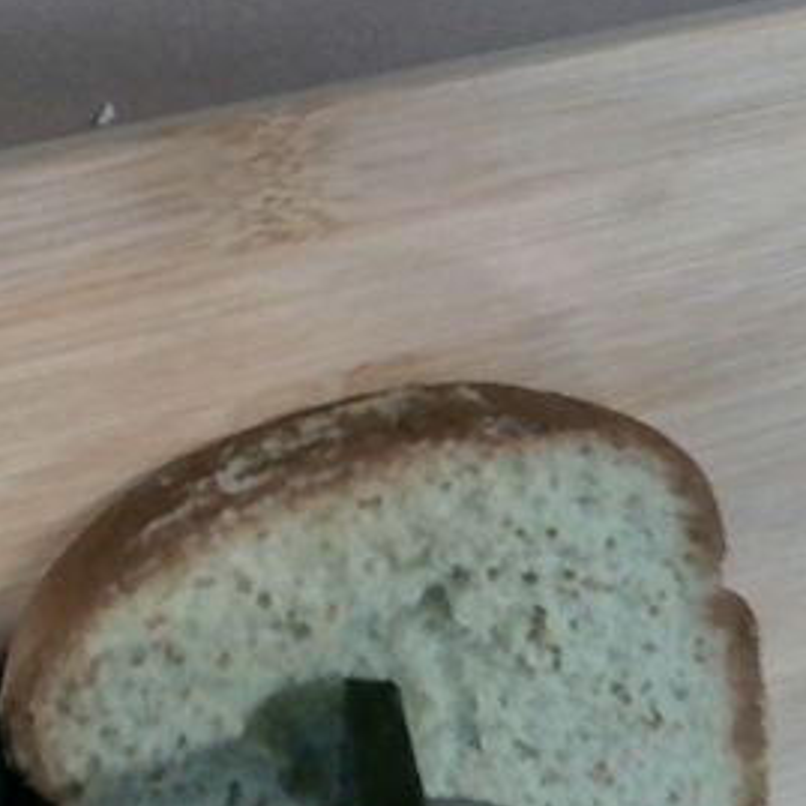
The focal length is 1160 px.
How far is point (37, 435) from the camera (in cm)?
14.8
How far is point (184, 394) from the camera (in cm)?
15.2
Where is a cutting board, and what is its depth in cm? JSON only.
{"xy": [202, 286], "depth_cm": 15.0}
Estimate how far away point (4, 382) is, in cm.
14.6
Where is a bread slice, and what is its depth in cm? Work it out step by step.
Pixel: (498, 588)
Endpoints: (51, 805), (722, 582)
Apparent size = √((722 - 51)² + (805 - 582)²) = 707 px
True size ≈ 9.4 cm
Depth = focal length · true size / apparent size = 1160 · 9.4 / 707 = 15.4 cm
